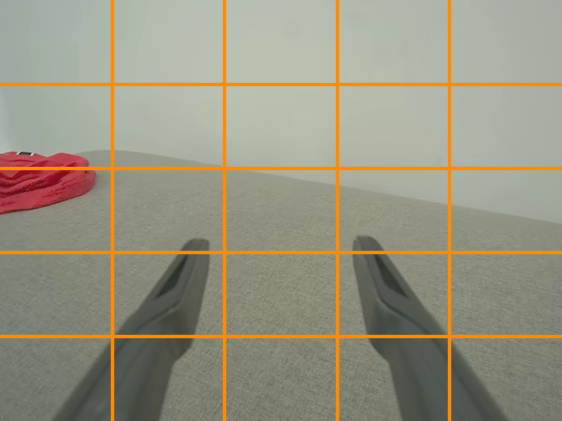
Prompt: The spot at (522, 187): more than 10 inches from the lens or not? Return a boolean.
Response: true

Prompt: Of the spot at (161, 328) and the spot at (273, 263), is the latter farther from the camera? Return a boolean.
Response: true

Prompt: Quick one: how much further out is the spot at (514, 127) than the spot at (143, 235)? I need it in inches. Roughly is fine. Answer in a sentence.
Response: The distance from the camera to the spot at (514, 127) exceeds that to the spot at (143, 235) by 6 inches.

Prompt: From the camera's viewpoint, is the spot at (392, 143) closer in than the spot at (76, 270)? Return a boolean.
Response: false

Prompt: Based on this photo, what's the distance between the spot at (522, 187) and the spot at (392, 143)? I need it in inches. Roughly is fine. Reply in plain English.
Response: Straight-line distance, the spot at (522, 187) to the spot at (392, 143): 8 inches.

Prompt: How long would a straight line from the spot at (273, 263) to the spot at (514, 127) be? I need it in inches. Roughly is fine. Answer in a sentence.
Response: Going straight from the spot at (273, 263) to the spot at (514, 127) covers 16 inches.

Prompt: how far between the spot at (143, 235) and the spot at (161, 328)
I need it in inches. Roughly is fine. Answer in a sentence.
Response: The segment joining the spot at (143, 235) and the spot at (161, 328) has a length of 10 inches.

